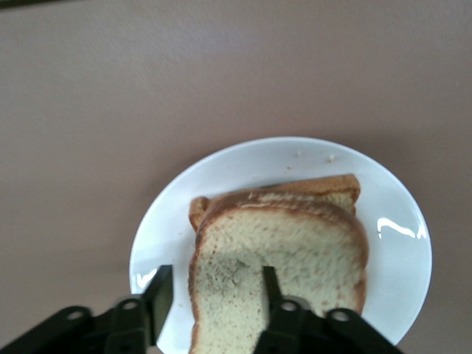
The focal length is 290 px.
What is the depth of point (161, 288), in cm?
13.6
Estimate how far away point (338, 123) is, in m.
0.215
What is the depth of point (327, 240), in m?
0.178
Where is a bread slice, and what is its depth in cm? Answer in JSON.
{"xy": [308, 237], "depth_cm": 17.8}
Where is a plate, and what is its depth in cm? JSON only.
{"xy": [400, 261], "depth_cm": 22.1}
